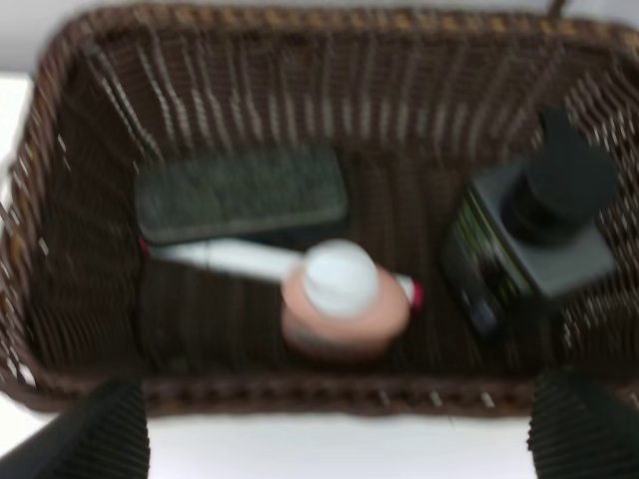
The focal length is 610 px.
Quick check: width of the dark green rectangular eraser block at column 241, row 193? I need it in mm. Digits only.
55
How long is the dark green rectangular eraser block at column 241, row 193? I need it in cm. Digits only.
13
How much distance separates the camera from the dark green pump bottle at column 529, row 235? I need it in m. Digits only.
0.27
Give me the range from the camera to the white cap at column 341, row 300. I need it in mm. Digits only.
312
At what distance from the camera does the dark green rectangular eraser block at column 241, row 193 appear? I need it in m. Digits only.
0.37
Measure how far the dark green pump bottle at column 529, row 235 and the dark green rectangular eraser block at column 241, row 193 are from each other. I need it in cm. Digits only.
18
